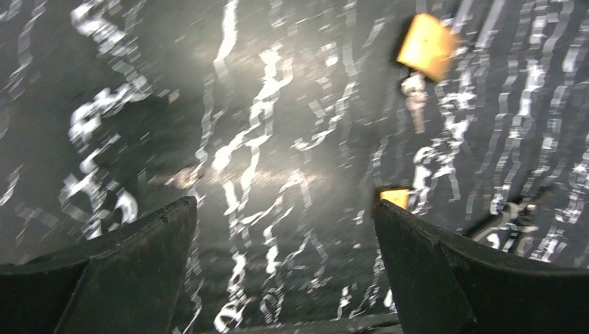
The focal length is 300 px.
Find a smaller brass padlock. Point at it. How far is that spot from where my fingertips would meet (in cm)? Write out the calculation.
Where the fingertips would meet: at (284, 205), depth ≈ 14.9 cm
Smaller brass padlock: at (430, 44), depth ≈ 28.1 cm
Forward = object depth - fingertip depth = 28.1 - 14.9 = 13.2 cm
Right of the fingertips ≈ 13.5 cm
Down from the fingertips ≈ -13.5 cm
Distance = √(forward² + right² + down²) = √(13.2² + 13.5² + (-13.5)²) = 23.2 cm
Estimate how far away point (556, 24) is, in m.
0.340
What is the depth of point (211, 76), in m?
0.243
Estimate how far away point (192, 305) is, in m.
0.292
